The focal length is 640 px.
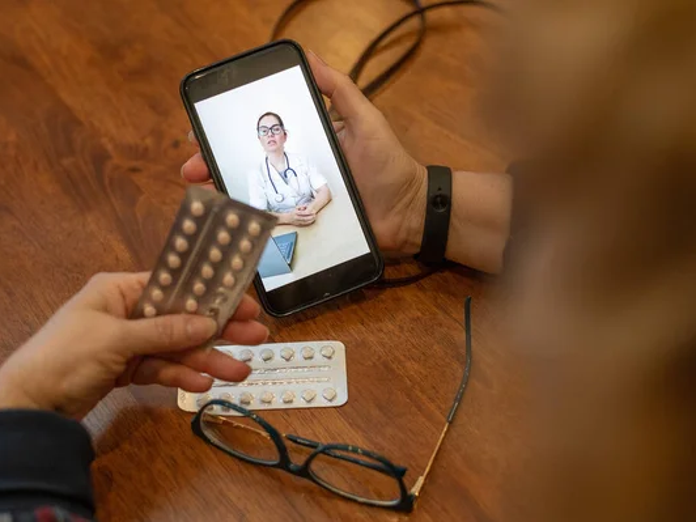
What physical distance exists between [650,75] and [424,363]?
29 cm

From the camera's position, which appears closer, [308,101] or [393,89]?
[308,101]

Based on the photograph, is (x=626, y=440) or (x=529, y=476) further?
(x=529, y=476)

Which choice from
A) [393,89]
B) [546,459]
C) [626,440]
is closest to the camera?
[626,440]

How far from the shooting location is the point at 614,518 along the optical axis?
0.89 feet

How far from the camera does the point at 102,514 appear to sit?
1.32ft

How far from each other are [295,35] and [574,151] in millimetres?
435

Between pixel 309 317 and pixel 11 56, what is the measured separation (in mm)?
387

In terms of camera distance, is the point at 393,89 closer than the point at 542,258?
No

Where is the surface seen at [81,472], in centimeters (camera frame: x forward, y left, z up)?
(35, 14, -11)

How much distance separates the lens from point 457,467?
1.37 feet

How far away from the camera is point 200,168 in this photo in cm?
51

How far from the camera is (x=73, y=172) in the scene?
542 millimetres

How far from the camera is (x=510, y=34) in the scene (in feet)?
0.83

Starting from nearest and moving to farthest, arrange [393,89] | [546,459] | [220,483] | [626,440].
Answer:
[626,440] → [546,459] → [220,483] → [393,89]

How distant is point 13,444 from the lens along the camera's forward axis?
328 millimetres

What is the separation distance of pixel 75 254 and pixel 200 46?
24cm

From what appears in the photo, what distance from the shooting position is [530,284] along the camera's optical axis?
32 centimetres

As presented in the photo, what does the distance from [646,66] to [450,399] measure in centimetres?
28

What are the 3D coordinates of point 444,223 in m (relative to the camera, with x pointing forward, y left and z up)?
(0.51, -0.08, 0.03)

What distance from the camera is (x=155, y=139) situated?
561 millimetres

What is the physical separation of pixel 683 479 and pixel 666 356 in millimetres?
51

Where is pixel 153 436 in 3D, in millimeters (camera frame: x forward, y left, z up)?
(430, 130, -117)
